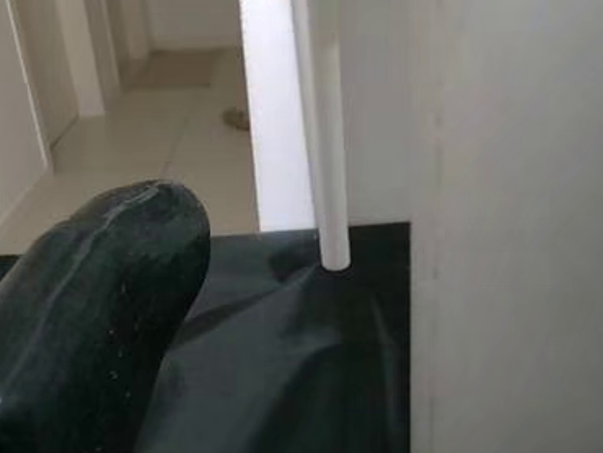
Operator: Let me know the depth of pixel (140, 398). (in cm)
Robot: 7.8
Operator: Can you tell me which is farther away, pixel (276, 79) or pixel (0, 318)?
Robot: pixel (276, 79)
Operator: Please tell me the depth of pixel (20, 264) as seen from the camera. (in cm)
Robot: 7.2
